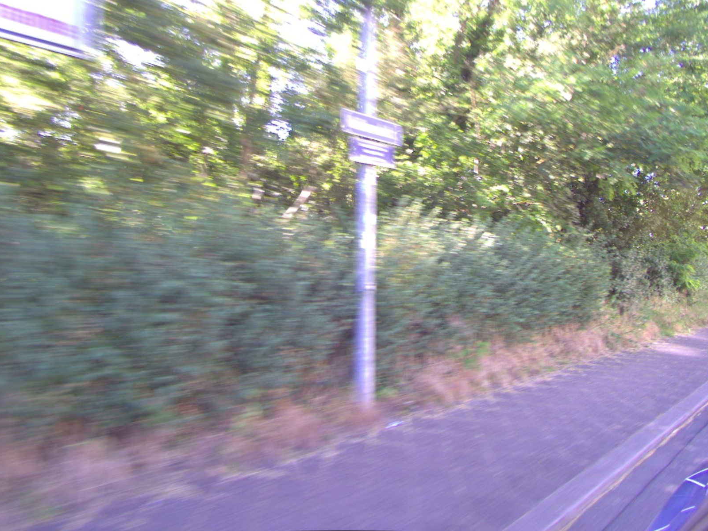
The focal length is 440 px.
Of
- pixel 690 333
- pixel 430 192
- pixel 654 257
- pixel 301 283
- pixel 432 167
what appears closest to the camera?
pixel 301 283

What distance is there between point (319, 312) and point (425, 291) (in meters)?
1.23

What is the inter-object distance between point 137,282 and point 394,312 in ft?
7.66

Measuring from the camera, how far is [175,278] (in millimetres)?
3050

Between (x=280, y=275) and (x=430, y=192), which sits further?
(x=430, y=192)

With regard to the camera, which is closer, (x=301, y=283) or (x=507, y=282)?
(x=301, y=283)

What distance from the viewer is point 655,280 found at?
10777mm

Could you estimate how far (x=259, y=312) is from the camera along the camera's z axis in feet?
12.1

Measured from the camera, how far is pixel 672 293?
36.2ft

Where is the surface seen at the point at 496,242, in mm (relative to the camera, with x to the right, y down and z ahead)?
(1745, -276, 5415)

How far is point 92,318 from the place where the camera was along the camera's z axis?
268 centimetres

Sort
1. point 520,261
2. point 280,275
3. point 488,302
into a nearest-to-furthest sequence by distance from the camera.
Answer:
point 280,275, point 488,302, point 520,261

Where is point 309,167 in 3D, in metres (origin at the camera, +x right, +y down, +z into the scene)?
(-0.66, -1.39, 6.45)

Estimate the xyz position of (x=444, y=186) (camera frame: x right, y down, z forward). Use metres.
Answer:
(1.39, -1.17, 6.77)

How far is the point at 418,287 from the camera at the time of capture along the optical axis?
490cm

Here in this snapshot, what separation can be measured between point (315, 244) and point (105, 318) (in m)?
2.07

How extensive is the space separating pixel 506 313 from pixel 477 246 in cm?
96

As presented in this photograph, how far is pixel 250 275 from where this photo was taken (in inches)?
139

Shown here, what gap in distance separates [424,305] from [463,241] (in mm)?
794

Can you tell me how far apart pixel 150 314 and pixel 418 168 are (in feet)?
17.9

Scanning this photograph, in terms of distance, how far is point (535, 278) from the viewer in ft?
20.2

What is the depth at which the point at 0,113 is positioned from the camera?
3.40 m

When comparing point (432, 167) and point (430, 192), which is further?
point (432, 167)
